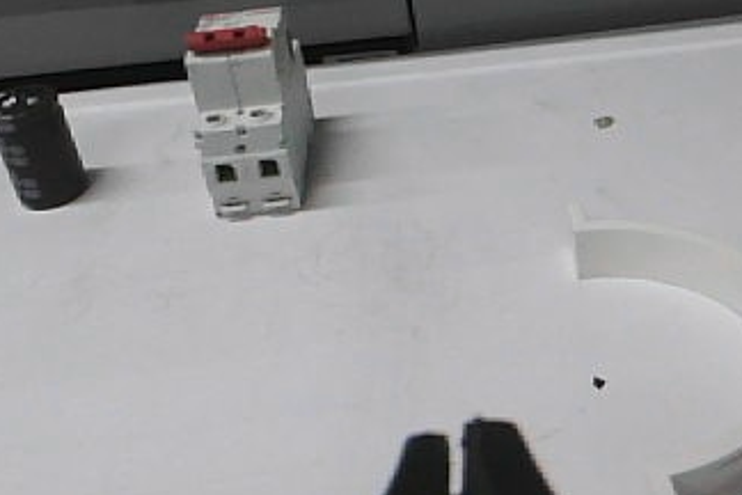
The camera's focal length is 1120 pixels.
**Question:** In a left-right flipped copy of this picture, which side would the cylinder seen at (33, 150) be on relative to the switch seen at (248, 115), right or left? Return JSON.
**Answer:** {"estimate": "right"}

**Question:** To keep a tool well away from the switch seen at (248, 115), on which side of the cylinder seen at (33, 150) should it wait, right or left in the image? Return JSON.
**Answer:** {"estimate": "left"}

